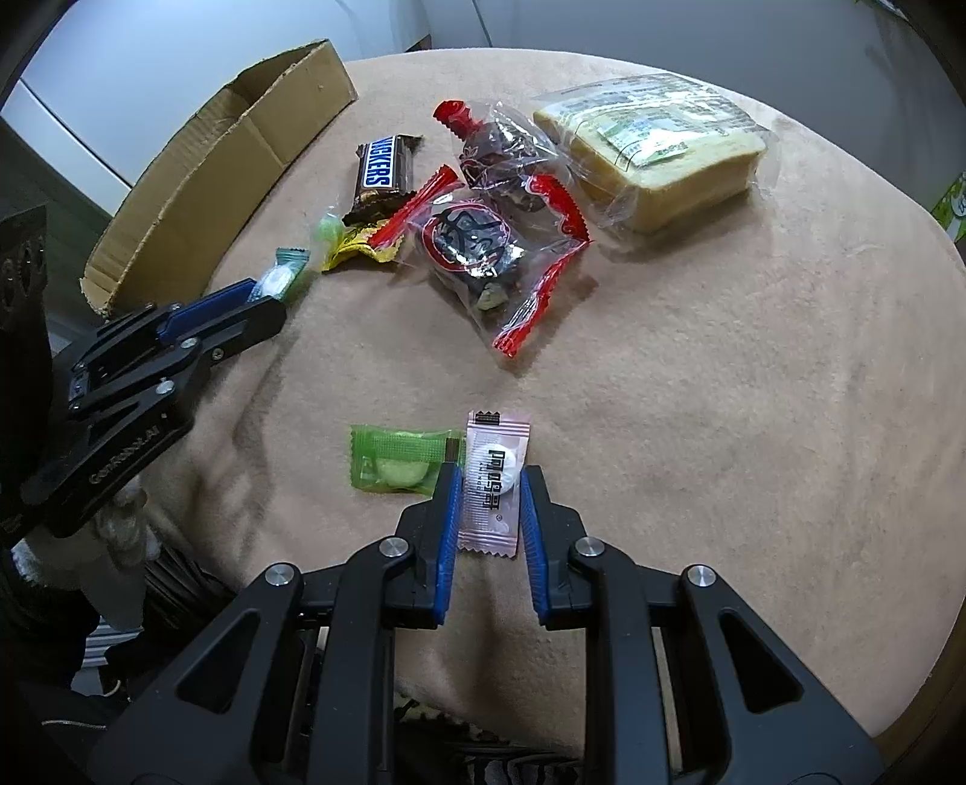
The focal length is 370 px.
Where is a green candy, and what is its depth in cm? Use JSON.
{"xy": [399, 459], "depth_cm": 13.1}
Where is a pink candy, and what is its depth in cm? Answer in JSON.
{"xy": [495, 477], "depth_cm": 12.2}
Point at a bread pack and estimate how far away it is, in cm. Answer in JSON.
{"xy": [658, 157], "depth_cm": 12.3}
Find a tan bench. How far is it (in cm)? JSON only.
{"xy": [723, 373], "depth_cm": 12.3}
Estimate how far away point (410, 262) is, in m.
0.161
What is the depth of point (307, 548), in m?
0.131
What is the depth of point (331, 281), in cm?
16.6
